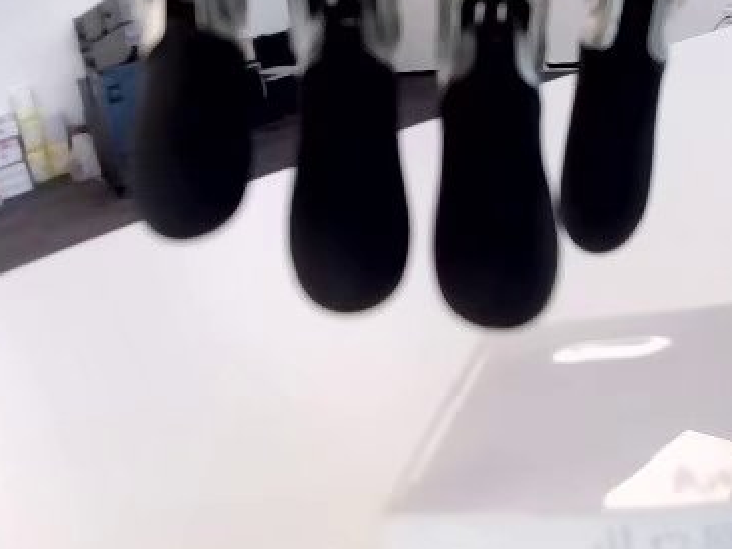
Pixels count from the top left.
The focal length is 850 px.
Measure how far the point seen at <618, 507> and the surface at <242, 439> are from each other.
123mm

i need the depth for the surface at <712, 405>
I'd say 114mm.

Is the separation between the surface at <375, 383> and the camera under 100mm?
No.

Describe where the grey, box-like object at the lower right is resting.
It appears to be resting on the white surface.

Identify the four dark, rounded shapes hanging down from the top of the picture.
They look like the black fingertips of the robot's gripper.

quick check: the point seen at <618, 507> or the surface at <117, 346> closer to cam?
The point seen at <618, 507> is nearer.

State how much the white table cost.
Can't tell from the photo.

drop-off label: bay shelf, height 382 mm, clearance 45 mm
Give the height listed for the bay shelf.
382 mm

